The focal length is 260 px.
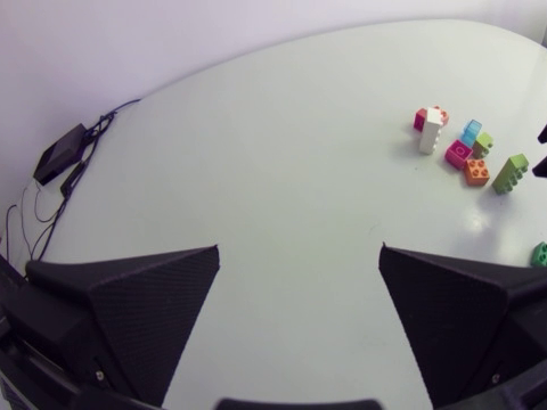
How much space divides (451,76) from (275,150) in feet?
1.32

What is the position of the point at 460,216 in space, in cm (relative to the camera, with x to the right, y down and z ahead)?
(23.8, 2.0, 26.8)

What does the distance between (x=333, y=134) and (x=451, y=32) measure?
1.843 ft

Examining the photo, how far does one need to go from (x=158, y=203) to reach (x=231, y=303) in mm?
219

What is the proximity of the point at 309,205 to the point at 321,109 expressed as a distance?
0.19 metres

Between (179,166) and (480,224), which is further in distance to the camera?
(179,166)

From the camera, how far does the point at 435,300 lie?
6.7cm

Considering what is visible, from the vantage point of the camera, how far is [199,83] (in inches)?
22.94

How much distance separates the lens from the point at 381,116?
1.255ft

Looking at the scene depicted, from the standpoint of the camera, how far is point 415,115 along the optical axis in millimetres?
334

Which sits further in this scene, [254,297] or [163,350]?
[254,297]

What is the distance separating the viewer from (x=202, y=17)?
1.634 ft

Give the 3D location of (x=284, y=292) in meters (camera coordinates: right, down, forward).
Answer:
(0.011, 0.102, 0.290)

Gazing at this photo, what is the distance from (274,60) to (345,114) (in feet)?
0.89

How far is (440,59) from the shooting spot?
42.6 cm

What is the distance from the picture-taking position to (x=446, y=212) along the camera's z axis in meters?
0.28

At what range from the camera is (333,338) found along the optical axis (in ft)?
0.82

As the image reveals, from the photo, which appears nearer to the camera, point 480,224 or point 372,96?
point 480,224

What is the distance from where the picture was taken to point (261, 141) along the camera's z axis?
1.375 feet

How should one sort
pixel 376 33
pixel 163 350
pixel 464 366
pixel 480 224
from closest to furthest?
pixel 464 366
pixel 163 350
pixel 480 224
pixel 376 33

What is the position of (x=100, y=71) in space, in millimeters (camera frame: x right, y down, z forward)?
(-495, -355, 532)

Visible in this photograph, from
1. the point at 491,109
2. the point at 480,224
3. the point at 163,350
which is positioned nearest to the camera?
the point at 163,350

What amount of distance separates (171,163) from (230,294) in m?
0.27
